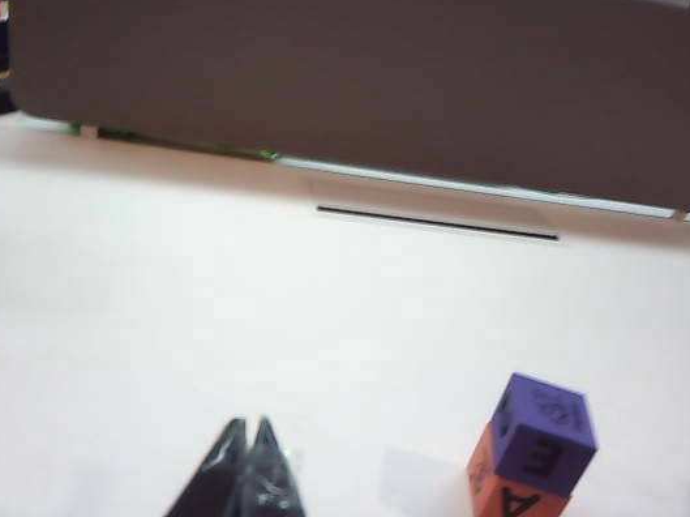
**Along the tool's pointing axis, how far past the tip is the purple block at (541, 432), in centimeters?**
Roughly 19.6 centimeters ahead of the tips.

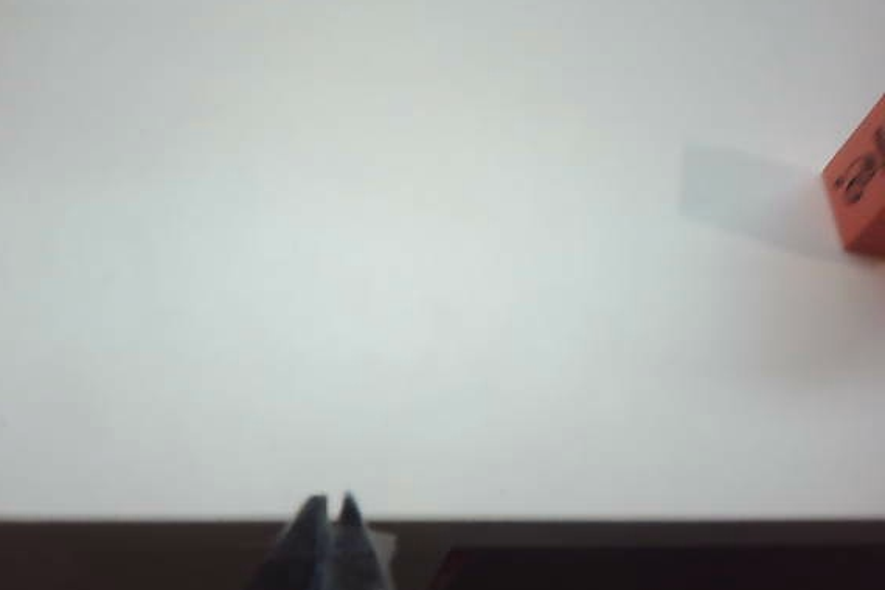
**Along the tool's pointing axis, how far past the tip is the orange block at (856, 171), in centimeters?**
Roughly 21.6 centimeters ahead of the tips.

